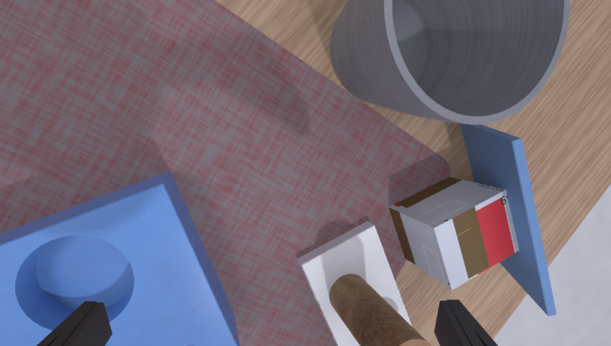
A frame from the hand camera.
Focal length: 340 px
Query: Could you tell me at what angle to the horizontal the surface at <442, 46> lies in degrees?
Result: 80°.
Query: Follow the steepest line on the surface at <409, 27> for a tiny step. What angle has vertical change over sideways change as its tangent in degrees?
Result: 0°.
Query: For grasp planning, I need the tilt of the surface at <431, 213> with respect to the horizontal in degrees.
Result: 90°.
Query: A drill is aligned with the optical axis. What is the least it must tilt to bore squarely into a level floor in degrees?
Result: 19°.
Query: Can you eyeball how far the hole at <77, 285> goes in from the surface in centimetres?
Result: 1.9 centimeters.
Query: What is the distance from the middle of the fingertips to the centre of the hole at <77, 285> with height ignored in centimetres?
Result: 7.4 centimeters.
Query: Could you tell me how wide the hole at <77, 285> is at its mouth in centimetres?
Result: 4.5 centimeters.
